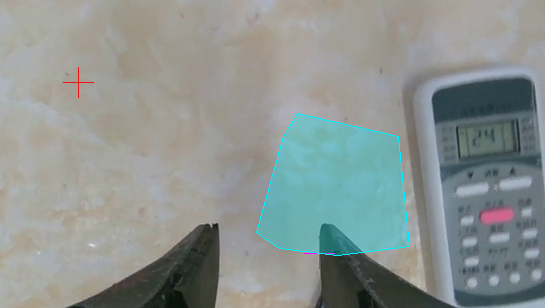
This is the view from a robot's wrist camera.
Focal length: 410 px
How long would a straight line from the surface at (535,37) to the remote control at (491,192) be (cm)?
7.9 centimeters.
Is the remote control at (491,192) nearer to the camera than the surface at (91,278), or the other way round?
The remote control at (491,192).
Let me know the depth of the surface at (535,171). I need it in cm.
17.8 centimeters.
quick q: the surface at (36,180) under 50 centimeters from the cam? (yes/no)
Yes.
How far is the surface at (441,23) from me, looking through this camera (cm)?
19.7 centimeters.
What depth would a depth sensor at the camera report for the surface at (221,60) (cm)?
20.3 centimeters.
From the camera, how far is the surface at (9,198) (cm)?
21.0 centimeters.
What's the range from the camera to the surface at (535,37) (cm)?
19.4 centimeters.
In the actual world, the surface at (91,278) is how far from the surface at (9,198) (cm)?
5.9 centimeters.
